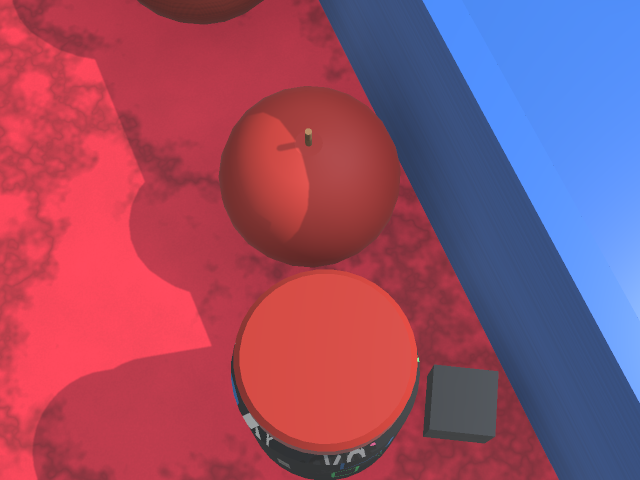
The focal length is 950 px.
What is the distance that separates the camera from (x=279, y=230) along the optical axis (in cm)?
34.8

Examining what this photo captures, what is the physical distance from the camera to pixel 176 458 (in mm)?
373

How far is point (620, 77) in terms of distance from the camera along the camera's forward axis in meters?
0.42

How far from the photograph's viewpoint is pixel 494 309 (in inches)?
14.21

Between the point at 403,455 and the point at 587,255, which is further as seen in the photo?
the point at 403,455

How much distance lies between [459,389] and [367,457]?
0.06 metres

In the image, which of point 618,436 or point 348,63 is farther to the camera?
point 348,63

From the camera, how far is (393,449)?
374mm

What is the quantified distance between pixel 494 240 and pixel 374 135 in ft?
0.20

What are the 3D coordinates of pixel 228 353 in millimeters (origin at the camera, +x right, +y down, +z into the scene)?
(-37, 46, 386)

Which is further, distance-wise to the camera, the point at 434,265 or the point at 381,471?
the point at 434,265

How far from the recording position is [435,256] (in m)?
0.40

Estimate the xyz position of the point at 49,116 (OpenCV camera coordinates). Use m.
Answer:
(-0.119, -0.054, 0.419)

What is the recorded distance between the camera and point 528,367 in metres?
0.35

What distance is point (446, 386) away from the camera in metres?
0.36

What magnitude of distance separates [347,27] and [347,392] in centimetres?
18.2

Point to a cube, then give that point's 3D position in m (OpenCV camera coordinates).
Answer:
[461, 404], at (0.053, 0.061, 0.355)

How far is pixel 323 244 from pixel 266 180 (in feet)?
0.10
